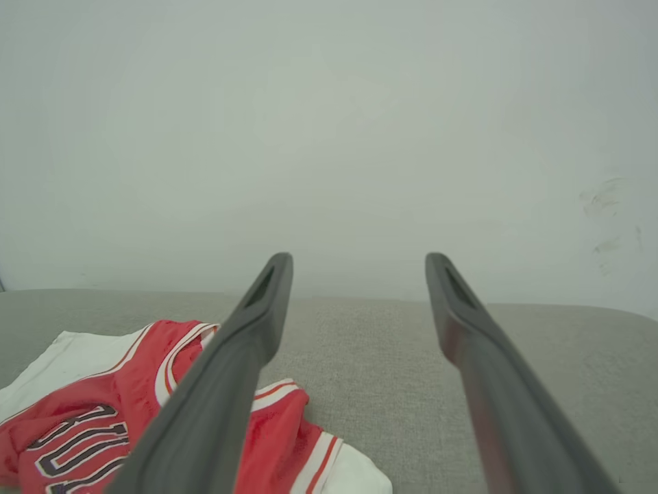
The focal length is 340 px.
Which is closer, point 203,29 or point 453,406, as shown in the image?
point 453,406

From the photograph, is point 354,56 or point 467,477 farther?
point 354,56

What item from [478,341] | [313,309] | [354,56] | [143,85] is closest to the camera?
[478,341]

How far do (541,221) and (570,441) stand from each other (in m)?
0.623

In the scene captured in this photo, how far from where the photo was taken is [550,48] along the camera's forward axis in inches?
18.88

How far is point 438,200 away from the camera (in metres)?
0.594

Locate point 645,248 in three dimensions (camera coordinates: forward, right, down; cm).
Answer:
(54.3, 56.9, 0.3)

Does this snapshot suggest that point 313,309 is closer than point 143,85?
Yes

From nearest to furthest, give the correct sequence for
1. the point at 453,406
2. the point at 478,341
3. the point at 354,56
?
the point at 478,341, the point at 453,406, the point at 354,56

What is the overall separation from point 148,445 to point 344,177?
0.585 m

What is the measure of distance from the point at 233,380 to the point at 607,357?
1.367ft

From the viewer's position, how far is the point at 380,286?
675mm

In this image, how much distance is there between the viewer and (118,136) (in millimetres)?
685

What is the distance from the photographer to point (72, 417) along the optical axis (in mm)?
270

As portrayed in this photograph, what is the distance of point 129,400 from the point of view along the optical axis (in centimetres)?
27.4

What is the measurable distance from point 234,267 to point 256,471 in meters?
0.547

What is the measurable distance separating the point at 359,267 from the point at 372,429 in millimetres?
418

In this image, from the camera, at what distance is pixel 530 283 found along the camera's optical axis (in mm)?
609

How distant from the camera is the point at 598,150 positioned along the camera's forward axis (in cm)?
51.1

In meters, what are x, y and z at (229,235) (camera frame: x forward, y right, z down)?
(0.707, -0.206, -0.024)

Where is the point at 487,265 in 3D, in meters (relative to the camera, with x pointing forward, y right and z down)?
(0.615, 0.303, 0.036)

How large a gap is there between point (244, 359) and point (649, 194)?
72.6 cm

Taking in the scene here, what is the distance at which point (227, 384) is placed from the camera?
70 millimetres
